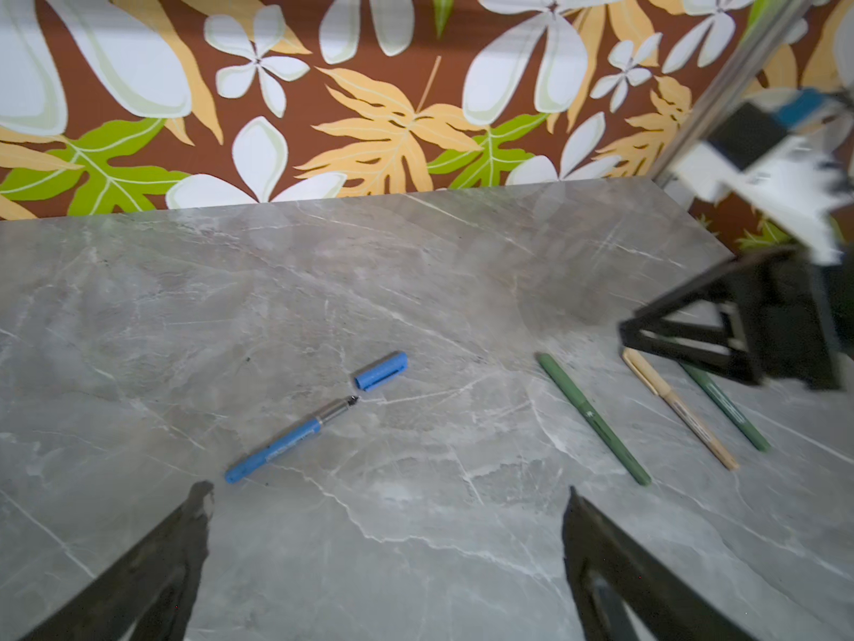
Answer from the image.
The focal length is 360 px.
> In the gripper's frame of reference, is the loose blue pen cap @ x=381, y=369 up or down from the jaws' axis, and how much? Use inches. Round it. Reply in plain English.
Shift 4 in down.
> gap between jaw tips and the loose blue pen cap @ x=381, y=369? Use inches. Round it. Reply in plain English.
Approximately 10 in.
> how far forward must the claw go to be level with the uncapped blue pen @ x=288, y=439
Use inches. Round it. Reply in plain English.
Roughly 6 in.
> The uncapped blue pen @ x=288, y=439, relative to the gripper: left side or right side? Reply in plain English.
Left, I think.
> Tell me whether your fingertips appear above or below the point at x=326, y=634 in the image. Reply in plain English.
The fingertips appear above the point at x=326, y=634 in the image.
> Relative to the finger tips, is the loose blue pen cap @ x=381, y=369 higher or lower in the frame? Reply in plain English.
In the frame, the loose blue pen cap @ x=381, y=369 appears higher than the finger tips.
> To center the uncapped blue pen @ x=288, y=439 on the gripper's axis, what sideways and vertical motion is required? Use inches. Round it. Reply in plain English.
You'd move 3 in left and 5 in down.
